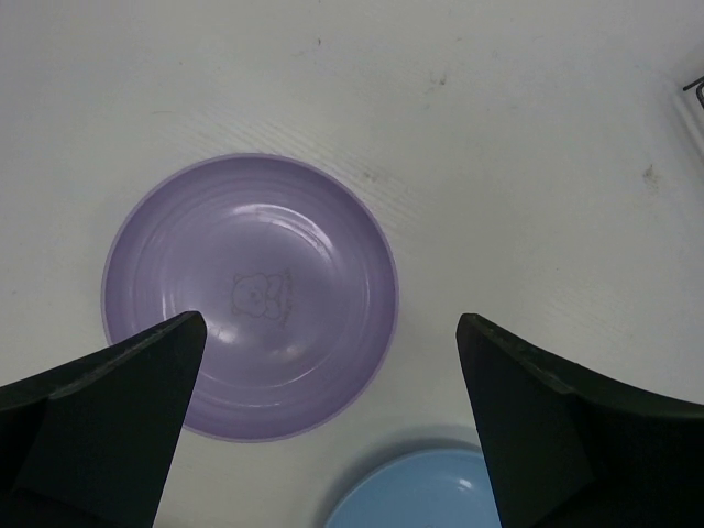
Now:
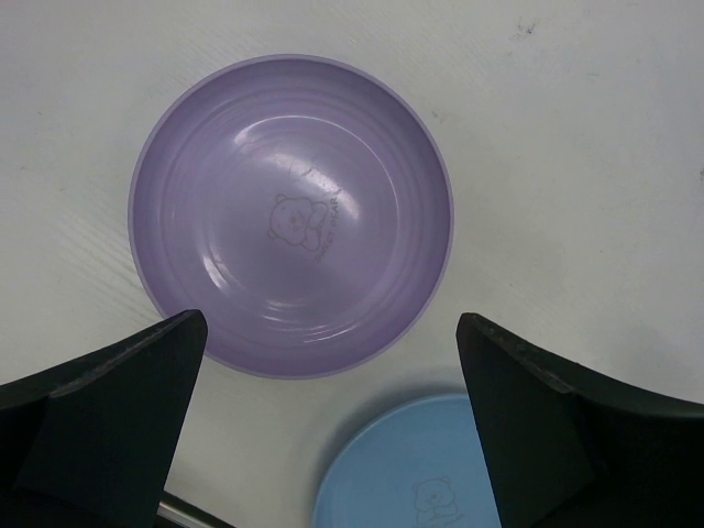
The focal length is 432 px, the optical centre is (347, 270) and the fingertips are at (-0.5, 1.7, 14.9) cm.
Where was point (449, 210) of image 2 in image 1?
[392, 271]
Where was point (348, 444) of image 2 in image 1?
[344, 498]
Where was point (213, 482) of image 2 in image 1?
out of view
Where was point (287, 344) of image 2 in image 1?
[260, 408]
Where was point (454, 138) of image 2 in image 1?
[390, 192]
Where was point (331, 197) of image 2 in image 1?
[284, 268]
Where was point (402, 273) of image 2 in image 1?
[359, 328]
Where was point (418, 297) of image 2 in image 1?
[377, 349]
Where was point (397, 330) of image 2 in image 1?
[361, 383]
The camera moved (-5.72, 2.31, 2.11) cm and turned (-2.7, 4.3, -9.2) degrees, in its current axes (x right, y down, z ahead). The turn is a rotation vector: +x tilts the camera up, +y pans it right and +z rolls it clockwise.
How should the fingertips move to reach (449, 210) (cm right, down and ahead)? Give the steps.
In image 1: (392, 271)
Lens distortion: small
Corrected for the turn = (392, 271) rotated by (2.7, -4.3, 9.2) degrees = (360, 255)
Parallax in x = 360 - 449 = -89 px
Pixels from centre = 360 - 347 = 13 px
Depth = (focal length * move right - pixels from centre * move ahead) / parallax = (432 * (-5.72) - 13 * 2.11) / (-89) = (-2471.04 - 27.43) / (-89) = -2498.47 / (-89) = 28.1 cm
Right of the camera = (x - centre x) * depth / focal length = (449 - 347) * 28.1 / 432 = 6.6 cm
Down from the camera = (y - centre y) * depth / focal length = (210 - 270) * 28.1 / 432 = -3.9 cm
From the fingertips = (right, down, depth) - fingertips = (6.6, -3.9, 28.1) - (-0.5, 1.7, 14.9) = (7.1, -5.6, 13.2) cm
Between the fingers? no
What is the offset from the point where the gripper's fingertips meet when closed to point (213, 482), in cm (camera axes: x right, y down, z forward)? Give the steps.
In image 1: out of view, so can't triangulate
Depth: about 29.8 cm
Right of the camera: about -9.3 cm
Down from the camera: about 14.8 cm
From the fingertips = (right, down, depth) - fingertips = (-9.3, 14.8, 29.8) - (-0.5, 1.7, 14.9) = (-8.8, 13.1, 14.9) cm
Between the fingers? no
